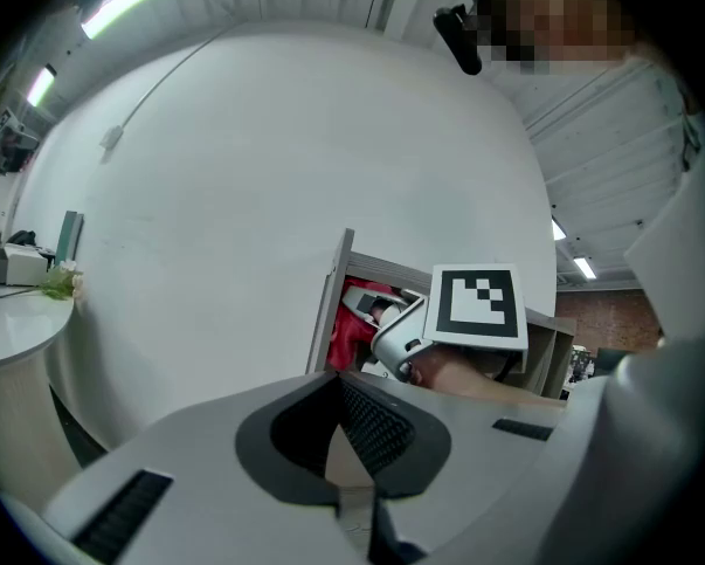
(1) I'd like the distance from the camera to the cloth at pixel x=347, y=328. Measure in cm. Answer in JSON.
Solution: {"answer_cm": 20.0}
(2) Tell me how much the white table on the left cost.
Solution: Can't tell from the photo.
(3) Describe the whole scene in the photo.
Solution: A wide-angle view from a gripper shows a large white wall with a grey, open wooden box or cabinet in front of it. A hand is working another grey device, with a black-and-white square marker on it, near something red inside the box. A white table with flowers stands at the left, and bright lights hang from the ceiling.
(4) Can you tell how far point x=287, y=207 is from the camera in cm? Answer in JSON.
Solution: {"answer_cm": 33.9}
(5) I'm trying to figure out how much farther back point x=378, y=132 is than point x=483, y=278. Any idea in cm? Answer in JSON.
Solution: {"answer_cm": 29.0}
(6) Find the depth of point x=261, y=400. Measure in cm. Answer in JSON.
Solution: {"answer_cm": 6.5}
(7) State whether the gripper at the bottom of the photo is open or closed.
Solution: I can't tell for certain whether the gripper is open or closed from this view.
